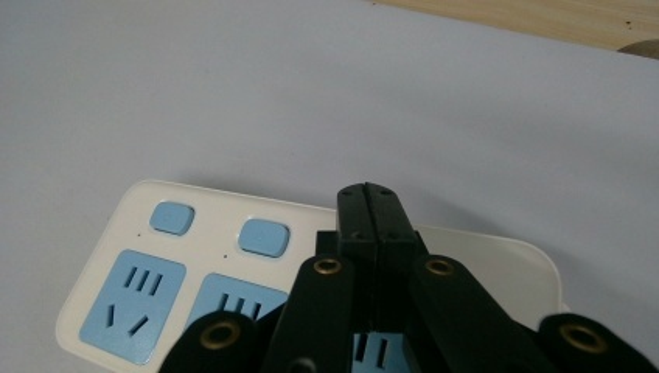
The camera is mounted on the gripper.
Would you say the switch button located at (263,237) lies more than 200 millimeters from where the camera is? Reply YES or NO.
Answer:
NO
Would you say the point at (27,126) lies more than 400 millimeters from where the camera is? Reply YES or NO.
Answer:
NO
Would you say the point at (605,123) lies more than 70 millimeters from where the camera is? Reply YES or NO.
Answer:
YES
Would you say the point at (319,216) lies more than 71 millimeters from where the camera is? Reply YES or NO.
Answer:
YES
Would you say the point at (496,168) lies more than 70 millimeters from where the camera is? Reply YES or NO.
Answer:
YES
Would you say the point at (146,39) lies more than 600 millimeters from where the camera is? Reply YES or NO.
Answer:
NO
